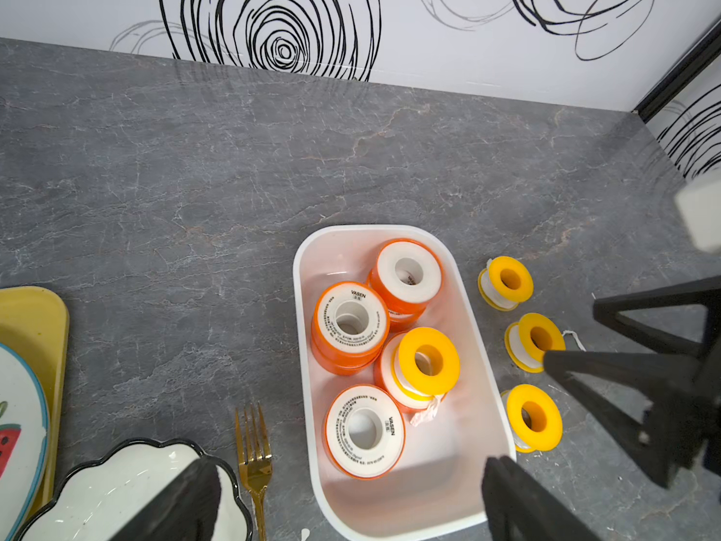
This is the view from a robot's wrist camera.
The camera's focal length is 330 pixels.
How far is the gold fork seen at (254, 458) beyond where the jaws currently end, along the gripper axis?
about 12.2 centimetres

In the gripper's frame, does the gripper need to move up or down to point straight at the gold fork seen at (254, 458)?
down

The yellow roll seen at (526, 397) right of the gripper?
yes

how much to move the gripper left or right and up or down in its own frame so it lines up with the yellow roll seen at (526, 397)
17.7 centimetres to the right, 15.3 centimetres down

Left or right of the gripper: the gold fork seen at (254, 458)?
left

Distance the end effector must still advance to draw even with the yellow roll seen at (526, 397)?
about 18.2 centimetres

